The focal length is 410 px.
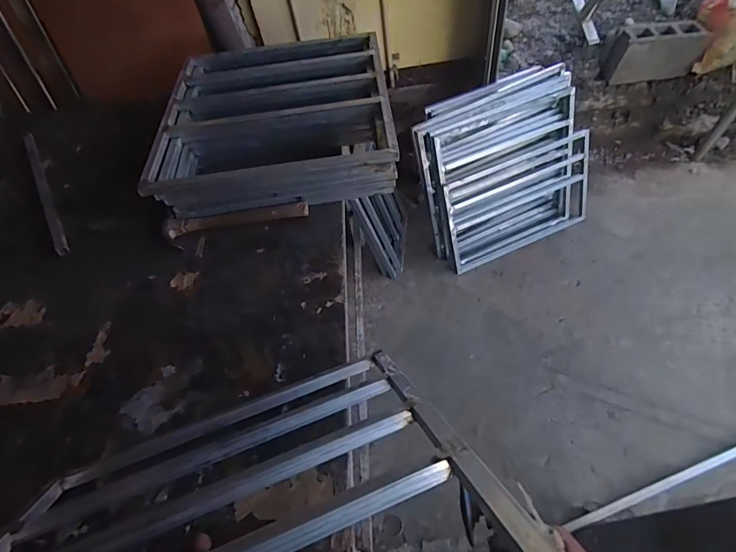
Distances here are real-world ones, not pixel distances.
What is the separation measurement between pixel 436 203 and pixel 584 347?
2.465 feet

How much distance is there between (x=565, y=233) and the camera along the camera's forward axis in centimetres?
172.8

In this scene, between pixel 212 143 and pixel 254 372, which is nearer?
pixel 254 372

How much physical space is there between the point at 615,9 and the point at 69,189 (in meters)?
2.319

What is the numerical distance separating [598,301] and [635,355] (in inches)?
9.76

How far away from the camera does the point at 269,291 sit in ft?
2.627

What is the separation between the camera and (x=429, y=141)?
55.37 inches

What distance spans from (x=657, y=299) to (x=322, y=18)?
62.53 inches

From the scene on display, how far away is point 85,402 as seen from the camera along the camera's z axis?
0.698 meters

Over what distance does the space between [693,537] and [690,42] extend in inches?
75.00

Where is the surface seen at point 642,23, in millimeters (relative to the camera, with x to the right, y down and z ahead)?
(1229, -1132, 1824)

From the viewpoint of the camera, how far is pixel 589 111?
1.870 meters

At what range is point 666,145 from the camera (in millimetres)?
1909

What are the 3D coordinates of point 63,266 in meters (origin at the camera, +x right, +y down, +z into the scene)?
(-0.666, -0.020, 0.891)

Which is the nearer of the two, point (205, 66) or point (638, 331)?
point (205, 66)

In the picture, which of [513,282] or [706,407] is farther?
[513,282]

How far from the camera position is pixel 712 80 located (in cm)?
184.0

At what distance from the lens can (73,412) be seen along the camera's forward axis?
690mm

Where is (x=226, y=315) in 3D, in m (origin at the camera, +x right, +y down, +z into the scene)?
(-0.269, 0.076, 0.775)

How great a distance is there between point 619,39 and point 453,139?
3.304 feet

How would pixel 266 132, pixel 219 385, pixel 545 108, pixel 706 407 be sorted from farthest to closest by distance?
pixel 545 108
pixel 706 407
pixel 266 132
pixel 219 385

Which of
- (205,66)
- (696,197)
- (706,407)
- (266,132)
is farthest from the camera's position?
(696,197)

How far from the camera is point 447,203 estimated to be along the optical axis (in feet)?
4.906
